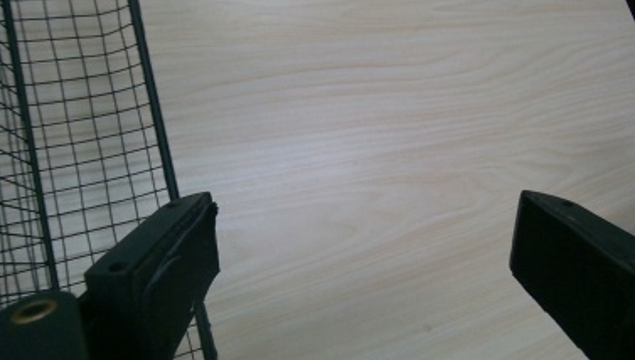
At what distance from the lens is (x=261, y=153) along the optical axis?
26.9 cm

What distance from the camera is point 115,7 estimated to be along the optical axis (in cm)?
26.4

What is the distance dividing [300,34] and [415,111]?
11.7 centimetres

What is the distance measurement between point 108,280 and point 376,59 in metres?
0.297

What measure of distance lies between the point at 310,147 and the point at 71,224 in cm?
16.4

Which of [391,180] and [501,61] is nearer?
[391,180]

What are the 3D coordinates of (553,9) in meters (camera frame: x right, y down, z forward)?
(0.263, -0.191, 0.399)

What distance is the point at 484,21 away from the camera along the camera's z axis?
0.365 metres

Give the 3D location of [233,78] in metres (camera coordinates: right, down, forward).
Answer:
(-0.063, -0.077, 0.277)

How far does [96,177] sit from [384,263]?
0.677 ft

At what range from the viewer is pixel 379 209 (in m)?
0.284

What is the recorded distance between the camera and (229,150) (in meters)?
0.264

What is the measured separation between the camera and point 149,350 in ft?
0.211

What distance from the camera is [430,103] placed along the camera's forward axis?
32.2 cm

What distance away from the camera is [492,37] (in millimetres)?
363

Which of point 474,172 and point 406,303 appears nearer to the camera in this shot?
point 406,303

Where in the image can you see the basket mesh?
[74, 137]

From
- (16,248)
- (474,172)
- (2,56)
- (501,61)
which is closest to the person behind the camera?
(16,248)
